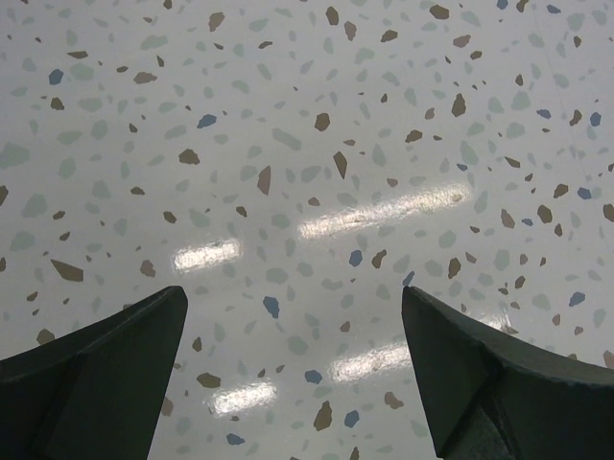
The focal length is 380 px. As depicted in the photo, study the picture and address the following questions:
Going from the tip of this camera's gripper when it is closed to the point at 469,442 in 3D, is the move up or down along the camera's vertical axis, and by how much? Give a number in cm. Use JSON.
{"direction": "down", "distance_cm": 2.5}

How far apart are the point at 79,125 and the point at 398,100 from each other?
30.5 cm

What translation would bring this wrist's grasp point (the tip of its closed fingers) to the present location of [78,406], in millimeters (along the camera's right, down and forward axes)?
(-42, 13, -69)

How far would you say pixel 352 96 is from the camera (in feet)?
1.205

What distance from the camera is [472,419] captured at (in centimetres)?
8.6

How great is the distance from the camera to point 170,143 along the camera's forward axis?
0.348 meters

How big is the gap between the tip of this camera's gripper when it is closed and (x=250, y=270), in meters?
0.200

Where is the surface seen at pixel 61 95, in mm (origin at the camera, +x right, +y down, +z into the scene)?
(-234, -128, 344)

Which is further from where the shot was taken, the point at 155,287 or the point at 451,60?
the point at 451,60

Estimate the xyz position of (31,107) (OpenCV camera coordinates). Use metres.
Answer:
(-0.260, -0.116, 0.341)

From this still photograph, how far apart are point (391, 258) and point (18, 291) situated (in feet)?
1.100

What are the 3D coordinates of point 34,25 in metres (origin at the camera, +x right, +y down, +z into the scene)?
(-0.263, -0.196, 0.349)

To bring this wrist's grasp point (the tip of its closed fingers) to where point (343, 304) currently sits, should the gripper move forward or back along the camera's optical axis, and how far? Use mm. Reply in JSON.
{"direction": "forward", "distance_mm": 198}

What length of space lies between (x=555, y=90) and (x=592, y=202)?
4.82 inches

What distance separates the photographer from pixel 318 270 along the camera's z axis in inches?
13.66

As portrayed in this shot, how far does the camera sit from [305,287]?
1.130 feet

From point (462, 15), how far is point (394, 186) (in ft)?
0.655

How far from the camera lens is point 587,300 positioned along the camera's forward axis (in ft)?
1.198

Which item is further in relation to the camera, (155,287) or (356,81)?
(356,81)

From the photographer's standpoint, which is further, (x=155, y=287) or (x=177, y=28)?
(x=177, y=28)

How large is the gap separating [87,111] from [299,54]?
208 millimetres

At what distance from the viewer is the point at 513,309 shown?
35.8cm

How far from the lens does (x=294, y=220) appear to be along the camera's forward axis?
350 millimetres

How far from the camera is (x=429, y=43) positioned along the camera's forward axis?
0.380 meters

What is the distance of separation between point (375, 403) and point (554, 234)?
242 mm
